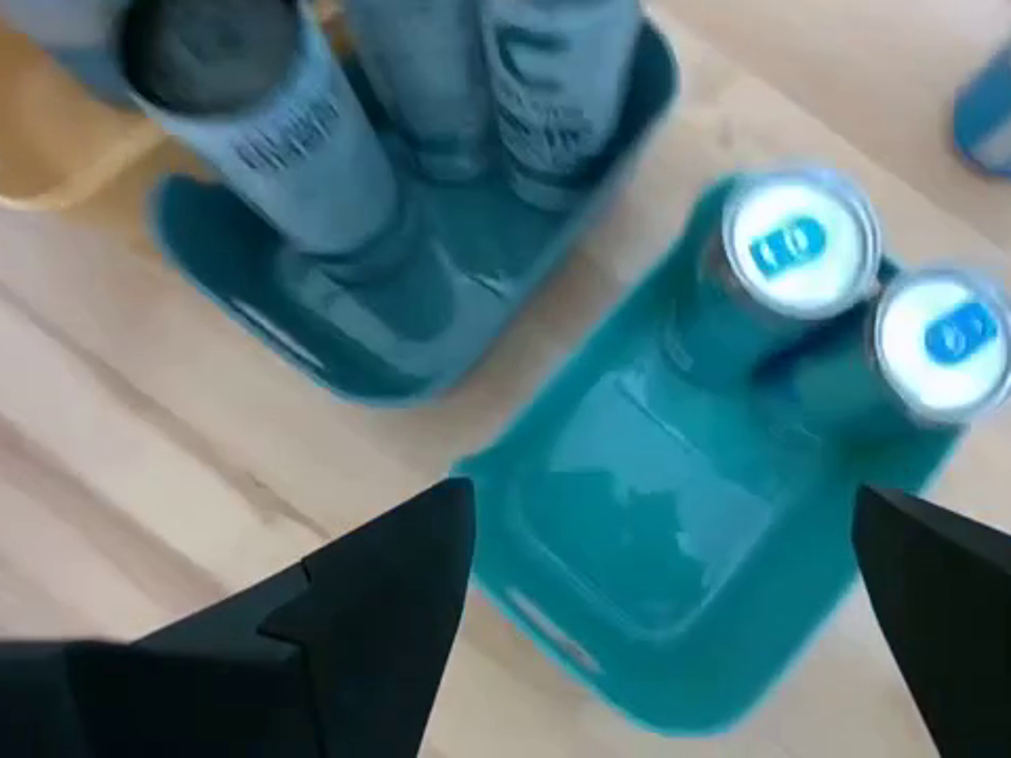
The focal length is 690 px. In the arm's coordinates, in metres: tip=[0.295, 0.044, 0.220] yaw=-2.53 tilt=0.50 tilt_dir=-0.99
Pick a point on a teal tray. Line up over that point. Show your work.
Teal tray: pixel (643, 529)
Where the gripper would land: (615, 486)
Error right in the picture ≈ 0.014 m
Error up in the picture ≈ -0.021 m
Picture right, in the arm's axes = (cos(yaw), sin(yaw)) = (cos(-2.53), sin(-2.53)) = (-0.819, -0.574)
Picture up, in the arm's axes = (-sin(yaw), cos(yaw)) = (0.574, -0.819)
Move = error right × picture right + error up × picture up = 0.014 × (-0.819, -0.574) + (-0.021) × (0.574, -0.819) = (-0.024, 0.009) m
Target = tip + move = (0.295, 0.044) + (-0.024, 0.009) = (0.271, 0.053) m
Length of the move = √((-0.024)² + 0.009²) = 0.026 m
Lined up already (within 0.02 m)? 0.026 ≥ 0.02, so no
